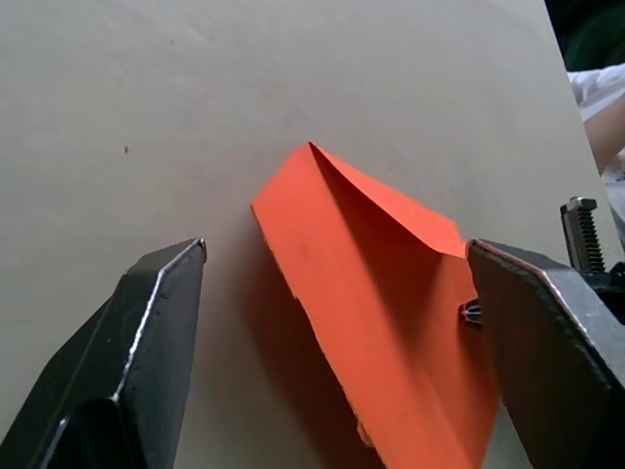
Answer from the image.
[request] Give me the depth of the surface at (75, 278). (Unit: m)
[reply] roughly 0.100 m
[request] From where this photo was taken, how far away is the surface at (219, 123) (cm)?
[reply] roughly 14.1 cm
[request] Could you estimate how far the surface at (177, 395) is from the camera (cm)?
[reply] roughly 8.0 cm
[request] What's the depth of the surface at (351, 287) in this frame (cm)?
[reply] roughly 13.9 cm
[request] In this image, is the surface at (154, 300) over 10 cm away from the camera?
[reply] no
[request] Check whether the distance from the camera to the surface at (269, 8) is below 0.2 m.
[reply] yes
